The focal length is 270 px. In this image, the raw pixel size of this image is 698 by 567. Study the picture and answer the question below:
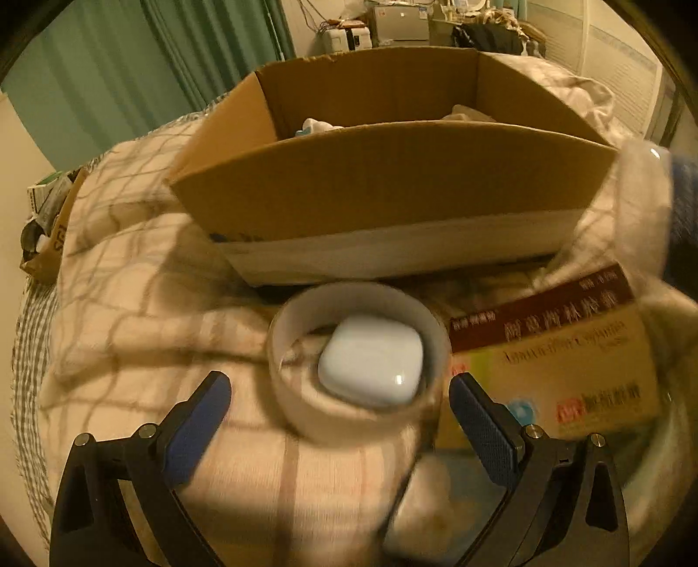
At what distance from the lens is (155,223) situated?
178mm

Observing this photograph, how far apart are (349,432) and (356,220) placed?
0.09m

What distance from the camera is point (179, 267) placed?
5.93 inches

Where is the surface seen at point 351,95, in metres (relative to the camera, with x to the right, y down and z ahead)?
(0.013, -0.189, 0.198)

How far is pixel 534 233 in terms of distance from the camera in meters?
0.12

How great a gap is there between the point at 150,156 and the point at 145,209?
10.1cm

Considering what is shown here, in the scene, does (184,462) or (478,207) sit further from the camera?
(478,207)

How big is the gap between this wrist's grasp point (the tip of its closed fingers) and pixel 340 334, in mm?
17

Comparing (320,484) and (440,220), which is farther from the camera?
(440,220)

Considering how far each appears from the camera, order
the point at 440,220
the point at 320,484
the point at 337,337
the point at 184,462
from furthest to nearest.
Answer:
the point at 337,337
the point at 440,220
the point at 320,484
the point at 184,462

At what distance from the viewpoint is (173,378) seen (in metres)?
0.10

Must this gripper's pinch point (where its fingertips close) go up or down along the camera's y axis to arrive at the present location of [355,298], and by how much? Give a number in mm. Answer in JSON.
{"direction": "up", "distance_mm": 34}

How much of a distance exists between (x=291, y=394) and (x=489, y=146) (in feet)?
0.41

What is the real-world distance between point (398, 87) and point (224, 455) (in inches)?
11.63

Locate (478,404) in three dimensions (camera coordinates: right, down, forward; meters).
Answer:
(0.049, 0.037, 0.080)

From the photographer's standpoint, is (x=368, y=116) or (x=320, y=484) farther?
(x=368, y=116)

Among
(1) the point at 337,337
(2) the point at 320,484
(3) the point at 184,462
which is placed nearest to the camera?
(3) the point at 184,462

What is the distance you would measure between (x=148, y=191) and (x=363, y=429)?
244 mm

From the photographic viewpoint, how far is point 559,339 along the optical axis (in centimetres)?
8.7

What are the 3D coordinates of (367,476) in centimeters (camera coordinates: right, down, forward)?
(1.2, 7.1, 9.0)

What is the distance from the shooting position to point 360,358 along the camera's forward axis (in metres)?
0.12

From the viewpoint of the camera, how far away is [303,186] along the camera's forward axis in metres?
0.09

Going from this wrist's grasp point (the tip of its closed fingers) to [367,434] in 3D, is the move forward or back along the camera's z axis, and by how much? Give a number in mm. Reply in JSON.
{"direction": "back", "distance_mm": 27}

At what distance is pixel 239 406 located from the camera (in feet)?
0.34

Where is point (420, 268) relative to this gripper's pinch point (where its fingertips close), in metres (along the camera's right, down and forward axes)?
(0.044, -0.051, 0.006)

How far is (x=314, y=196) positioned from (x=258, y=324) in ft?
0.21

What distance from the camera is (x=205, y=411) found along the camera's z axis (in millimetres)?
82
